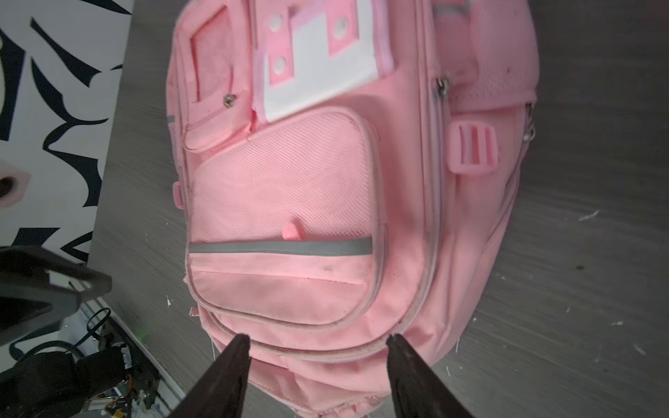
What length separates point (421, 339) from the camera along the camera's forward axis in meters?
0.147

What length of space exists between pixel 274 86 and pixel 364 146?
9.4cm

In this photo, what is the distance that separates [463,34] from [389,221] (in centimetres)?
12.7

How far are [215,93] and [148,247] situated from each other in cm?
35.4

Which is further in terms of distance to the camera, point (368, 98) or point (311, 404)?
point (311, 404)

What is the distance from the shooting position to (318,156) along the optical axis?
0.520 feet

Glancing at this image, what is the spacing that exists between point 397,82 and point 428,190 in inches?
2.58

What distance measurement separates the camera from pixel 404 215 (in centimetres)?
14.2

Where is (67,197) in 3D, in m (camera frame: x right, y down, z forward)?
(-0.579, -0.028, 0.533)

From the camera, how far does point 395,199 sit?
14.3 cm

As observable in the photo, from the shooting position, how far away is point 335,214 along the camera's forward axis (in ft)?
0.513

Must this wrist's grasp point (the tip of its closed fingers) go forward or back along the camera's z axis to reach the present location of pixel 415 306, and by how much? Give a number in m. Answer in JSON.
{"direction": "forward", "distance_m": 0.045}

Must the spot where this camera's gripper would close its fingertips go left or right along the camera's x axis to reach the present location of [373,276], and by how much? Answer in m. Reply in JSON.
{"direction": "right", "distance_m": 0.033}

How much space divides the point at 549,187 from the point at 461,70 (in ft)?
0.376

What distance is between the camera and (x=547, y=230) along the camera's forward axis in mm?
182

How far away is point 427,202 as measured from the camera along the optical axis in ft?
0.459

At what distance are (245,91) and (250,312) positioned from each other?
0.587 ft

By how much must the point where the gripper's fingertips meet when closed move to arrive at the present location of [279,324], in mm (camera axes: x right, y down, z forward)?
(-31, 31, 86)

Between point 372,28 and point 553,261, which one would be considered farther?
point 553,261

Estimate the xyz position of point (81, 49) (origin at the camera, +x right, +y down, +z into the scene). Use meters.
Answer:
(-0.493, -0.312, 0.482)

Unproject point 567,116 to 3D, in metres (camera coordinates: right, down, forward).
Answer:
(0.187, -0.067, 0.178)

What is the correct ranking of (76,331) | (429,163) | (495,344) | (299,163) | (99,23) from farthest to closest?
(76,331) > (99,23) > (495,344) > (299,163) > (429,163)

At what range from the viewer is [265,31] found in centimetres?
19.0

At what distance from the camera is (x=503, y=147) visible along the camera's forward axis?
157mm

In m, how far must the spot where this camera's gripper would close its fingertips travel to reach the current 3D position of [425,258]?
0.081

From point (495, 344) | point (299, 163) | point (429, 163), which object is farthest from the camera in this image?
point (495, 344)
